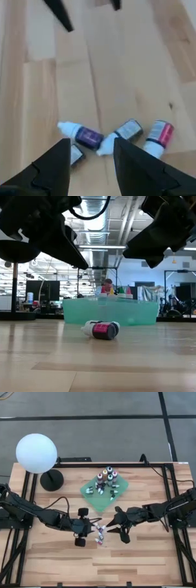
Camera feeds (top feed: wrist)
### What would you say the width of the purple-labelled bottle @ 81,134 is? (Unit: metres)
0.016 metres

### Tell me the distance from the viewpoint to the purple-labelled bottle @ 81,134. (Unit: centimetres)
20.6 centimetres

